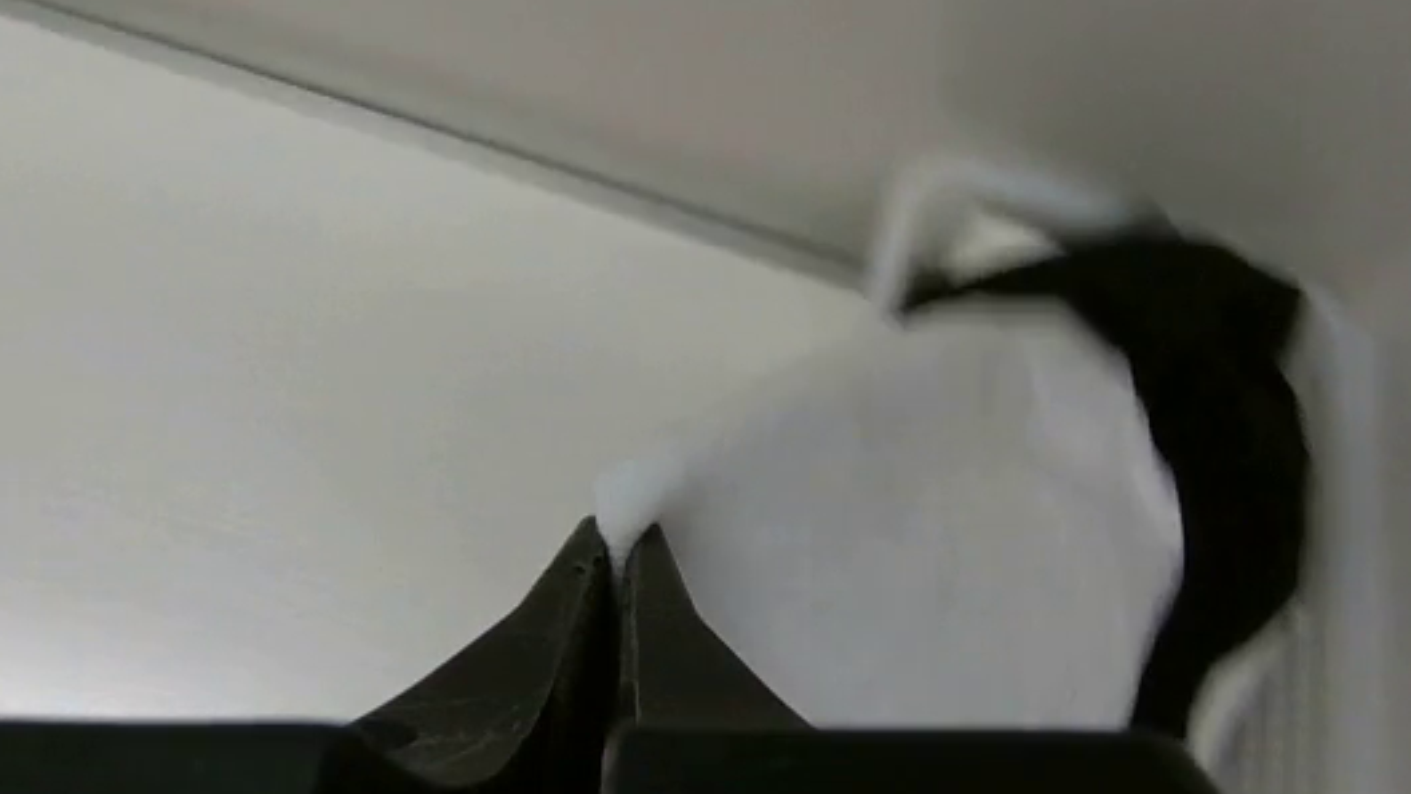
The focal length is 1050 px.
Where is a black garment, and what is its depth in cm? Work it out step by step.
Position in the image: (1227, 421)
Edge pixels: (1070, 238), (1274, 617)
Size in the image = sqrt((1274 - 1070)^2 + (617 - 238)^2) = 430 px
Actual size: about 22.2 cm
Depth = focal length * actual size / size in the image = 1050 * 22.2 / 430 = 54.2 cm
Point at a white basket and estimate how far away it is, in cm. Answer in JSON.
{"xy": [1332, 661], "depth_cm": 51.6}
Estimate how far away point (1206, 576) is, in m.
0.519
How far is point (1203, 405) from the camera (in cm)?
54.2
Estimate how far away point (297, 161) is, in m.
0.661
